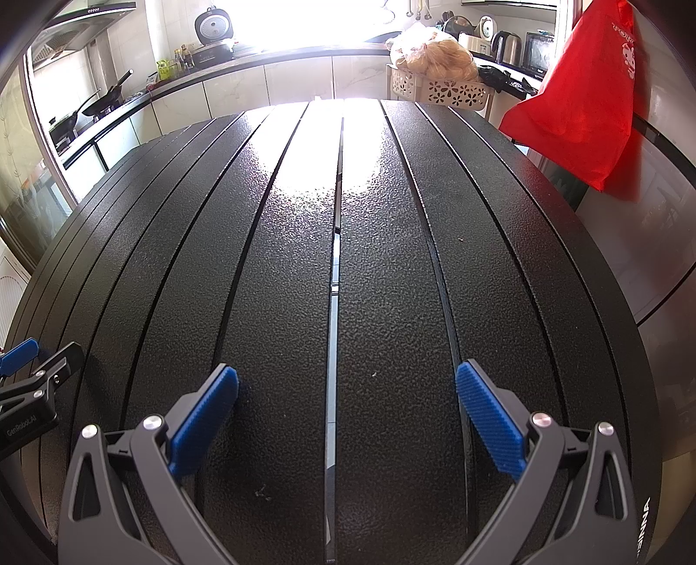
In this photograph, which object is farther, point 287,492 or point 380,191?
point 380,191

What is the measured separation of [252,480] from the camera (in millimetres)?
88

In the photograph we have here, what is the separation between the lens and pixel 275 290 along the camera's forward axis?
0.15m

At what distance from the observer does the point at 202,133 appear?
0.33 meters

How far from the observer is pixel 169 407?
105 millimetres

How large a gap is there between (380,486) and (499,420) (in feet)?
0.18

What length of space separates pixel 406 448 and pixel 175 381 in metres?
0.12

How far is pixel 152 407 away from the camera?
4.08 inches

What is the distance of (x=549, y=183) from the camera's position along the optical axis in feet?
0.74

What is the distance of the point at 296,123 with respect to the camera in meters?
0.31

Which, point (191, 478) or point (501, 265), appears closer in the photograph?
point (191, 478)

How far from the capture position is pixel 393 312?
0.14 metres

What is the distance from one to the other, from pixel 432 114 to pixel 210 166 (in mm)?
320

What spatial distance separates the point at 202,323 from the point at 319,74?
5.411 feet

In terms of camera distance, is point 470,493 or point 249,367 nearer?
point 470,493

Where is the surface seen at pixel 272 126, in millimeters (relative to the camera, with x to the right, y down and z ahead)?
(-103, -222, 306)

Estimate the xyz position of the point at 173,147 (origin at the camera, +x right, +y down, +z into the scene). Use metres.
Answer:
(-0.280, -0.227, 0.316)
